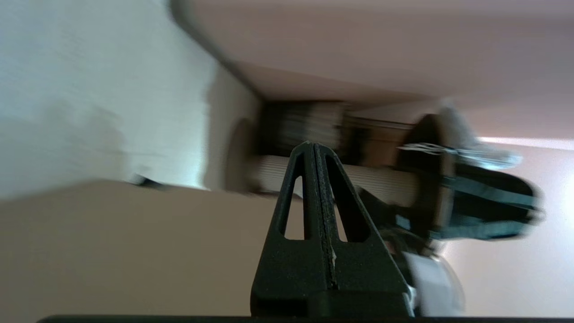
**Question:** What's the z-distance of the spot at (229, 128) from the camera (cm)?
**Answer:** 93.9

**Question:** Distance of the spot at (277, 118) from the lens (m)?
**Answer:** 1.173

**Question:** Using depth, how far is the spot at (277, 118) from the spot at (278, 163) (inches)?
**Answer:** 7.8

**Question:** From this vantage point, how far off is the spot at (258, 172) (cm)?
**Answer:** 109.5

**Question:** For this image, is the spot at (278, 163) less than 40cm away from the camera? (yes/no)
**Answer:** no

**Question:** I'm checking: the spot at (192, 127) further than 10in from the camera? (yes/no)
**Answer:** yes

